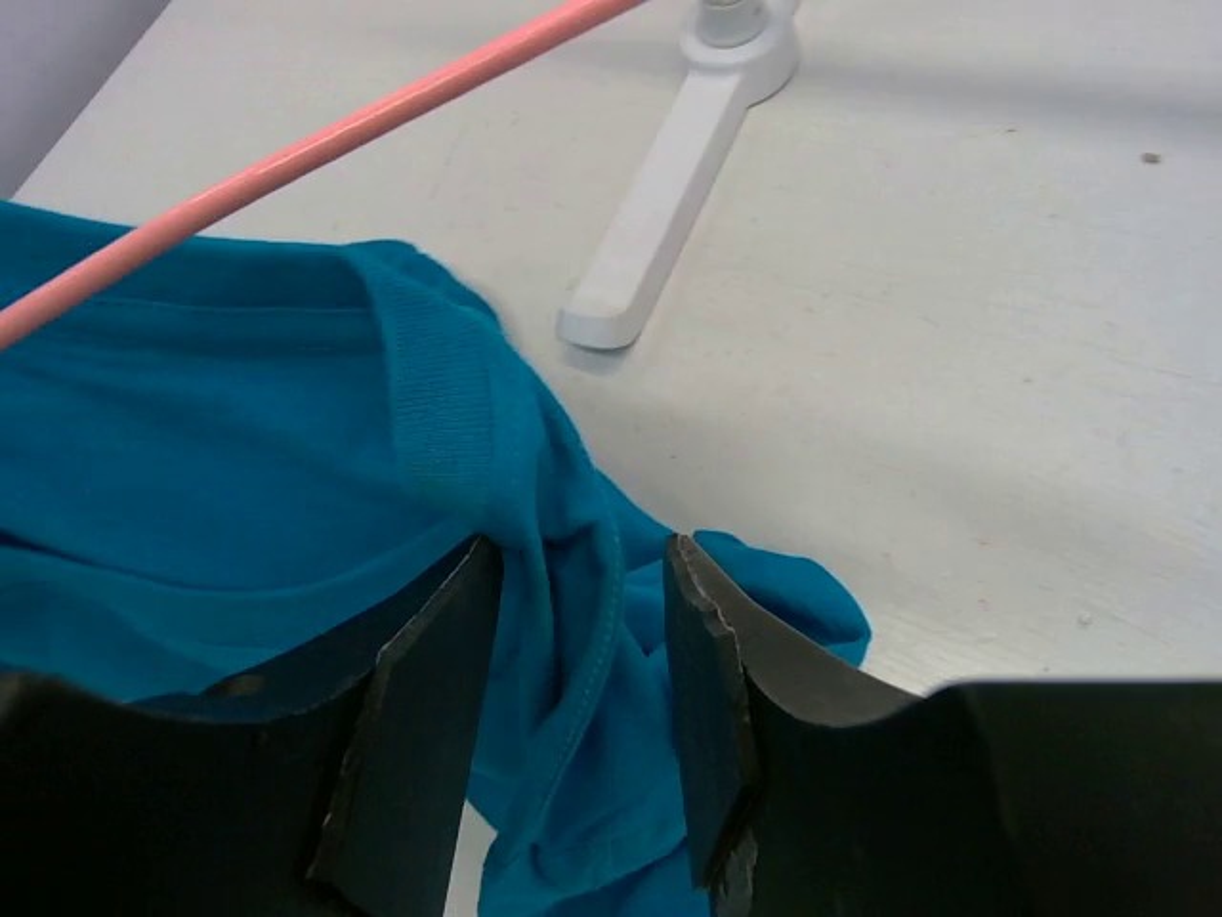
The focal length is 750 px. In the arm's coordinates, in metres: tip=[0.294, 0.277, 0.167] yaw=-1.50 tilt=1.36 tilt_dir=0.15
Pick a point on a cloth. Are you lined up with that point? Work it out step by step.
Cloth: pixel (260, 430)
Going straight down, the gripper lands at: (593, 566)
Offset right in the picture ≈ -0.067 m
Offset up in the picture ≈ 0.027 m
Picture right, in the arm's axes = (cos(yaw), sin(yaw)) = (cos(-1.50), sin(-1.50)) = (0.071, -0.997)
Picture up, in the arm's axes = (-sin(yaw), cos(yaw)) = (0.997, 0.071)
Move = offset right × picture right + offset up × picture up = -0.067 × (0.071, -0.997) + 0.027 × (0.997, 0.071) = (0.022, 0.069) m
New position = tip + move = (0.294, 0.277) + (0.022, 0.069) = (0.316, 0.346) m
Length of the move = √(0.022² + 0.069²) = 0.072 m
Lined up (within 0.02 m)? 0.072 ≥ 0.02, so no
